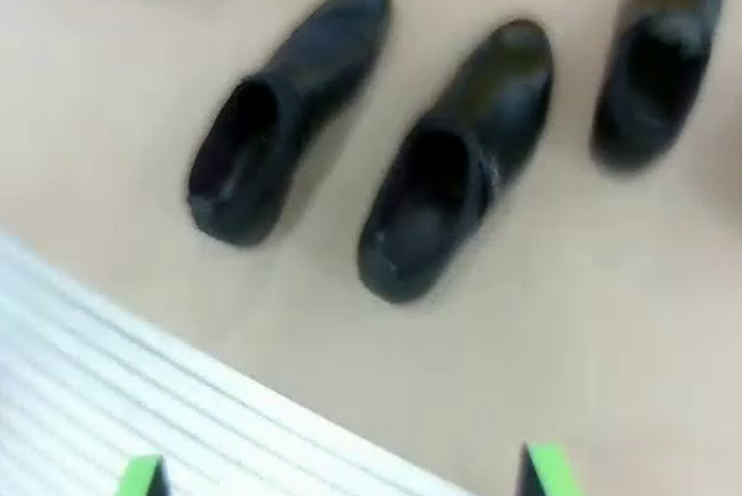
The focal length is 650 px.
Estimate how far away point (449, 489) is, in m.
0.628
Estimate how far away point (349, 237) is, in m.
0.545
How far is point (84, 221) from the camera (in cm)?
59.6
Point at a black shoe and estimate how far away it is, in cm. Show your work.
Location: (471, 144)
Edge pixels: (413, 125), (500, 192)
Apparent size = √((500 - 413)² + (192 - 125)²) = 110 px
Real size ≈ 8.1 cm
Depth = focal length · real size / apparent size = 650 · 8.1 / 110 = 47.9 cm
